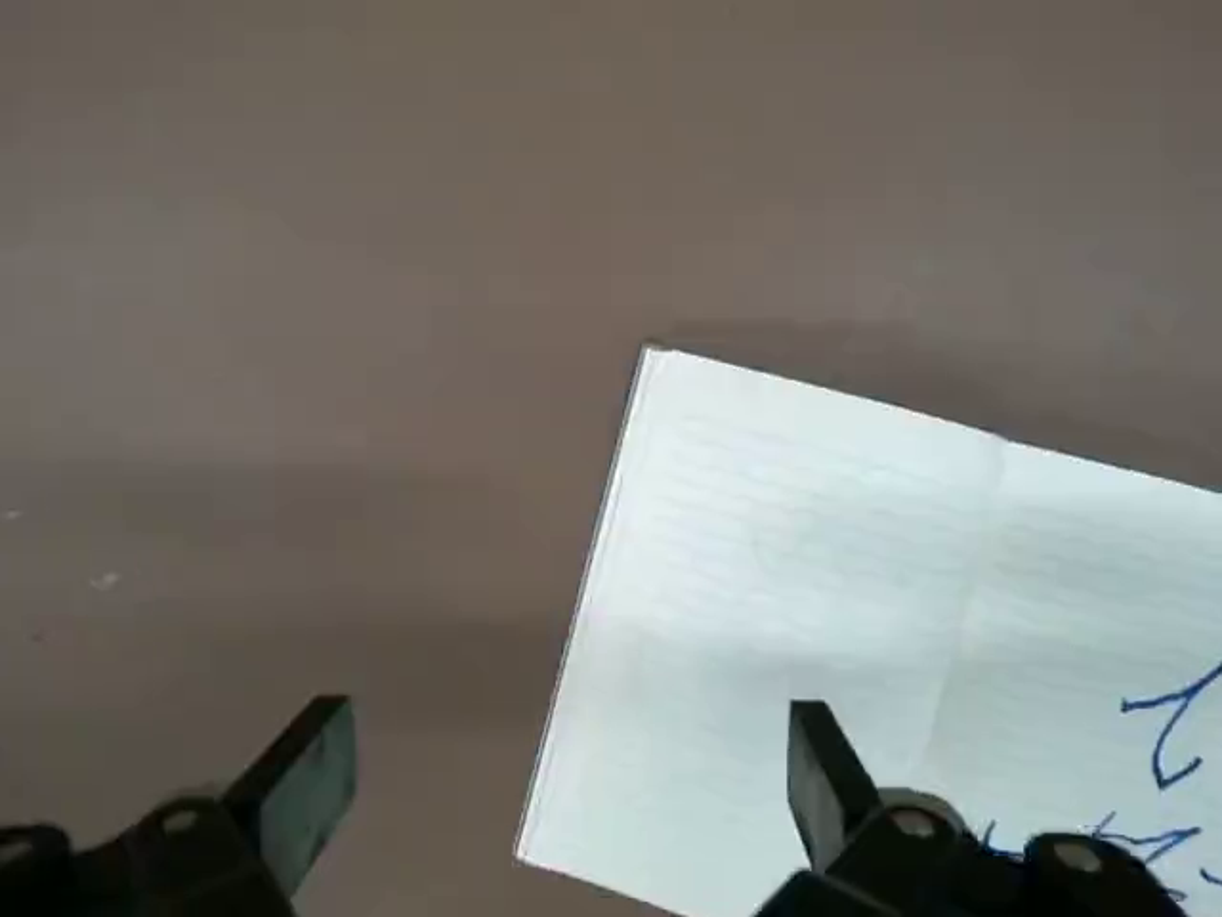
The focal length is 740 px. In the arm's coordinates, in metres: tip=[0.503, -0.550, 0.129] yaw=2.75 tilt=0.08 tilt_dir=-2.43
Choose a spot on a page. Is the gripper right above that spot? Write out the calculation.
Page: pixel (791, 539)
Where the gripper would land: (587, 581)
Gap right in the image ≈ 0.077 m
Gap up in the image ≈ 0.017 m
Image right, in the arm's axes = (cos(yaw), sin(yaw)) = (cos(2.75), sin(2.75)) = (-0.924, 0.382)
Image up, in the arm's axes = (-sin(yaw), cos(yaw)) = (-0.382, -0.924)
Move = gap right × image right + gap up × image up = 0.077 × (-0.924, 0.382) + 0.017 × (-0.382, -0.924) = (-0.078, 0.014) m
Goal = tip + move = (0.503, -0.550) + (-0.078, 0.014) = (0.425, -0.536) m
Distance to move = √((-0.078)² + 0.014²) = 0.079 m
Lined up (within 0.02 m)? 0.079 ≥ 0.02, so no
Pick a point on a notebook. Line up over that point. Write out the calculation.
Notebook: pixel (999, 606)
Where the gripper would land: (587, 581)
Gap right in the image ≈ 0.156 m
Gap up in the image ≈ -0.008 m
Image right, in the arm's axes = (cos(yaw), sin(yaw)) = (cos(2.75), sin(2.75)) = (-0.924, 0.382)
Image up, in the arm's axes = (-sin(yaw), cos(yaw)) = (-0.382, -0.924)
Move = gap right × image right + gap up × image up = 0.156 × (-0.924, 0.382) + (-0.008) × (-0.382, -0.924) = (-0.141, 0.067) m
Goal = tip + move = (0.503, -0.550) + (-0.141, 0.067) = (0.362, -0.483) m
Distance to move = √((-0.141)² + 0.067²) = 0.156 m
Lined up before the move (within 0.02 m)? 0.156 ≥ 0.02, so no
